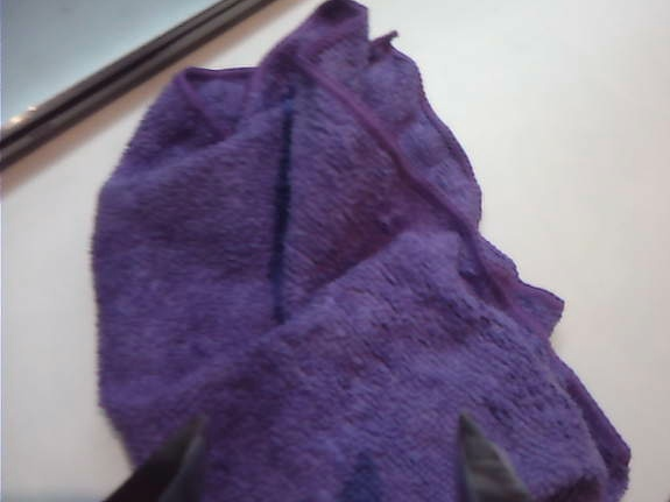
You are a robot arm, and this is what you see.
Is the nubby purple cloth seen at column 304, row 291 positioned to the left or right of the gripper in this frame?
left
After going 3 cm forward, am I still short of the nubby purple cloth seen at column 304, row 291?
Yep
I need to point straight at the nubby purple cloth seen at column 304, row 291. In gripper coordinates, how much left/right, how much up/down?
Left: 1.6 cm, down: 2.1 cm
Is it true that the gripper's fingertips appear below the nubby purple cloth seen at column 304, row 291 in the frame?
Yep
